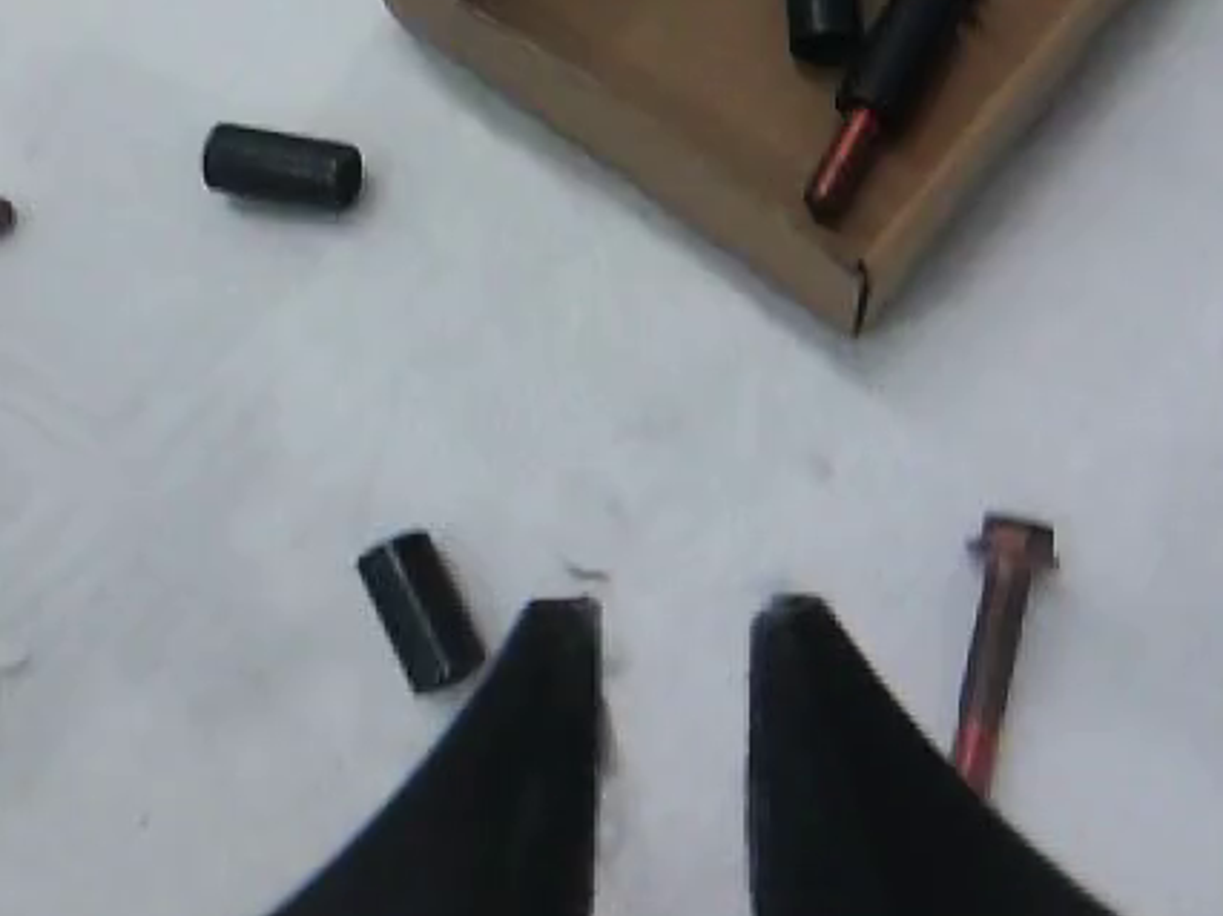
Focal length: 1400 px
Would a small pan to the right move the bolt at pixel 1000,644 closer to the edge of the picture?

No.

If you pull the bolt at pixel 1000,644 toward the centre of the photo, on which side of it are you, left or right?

Left.

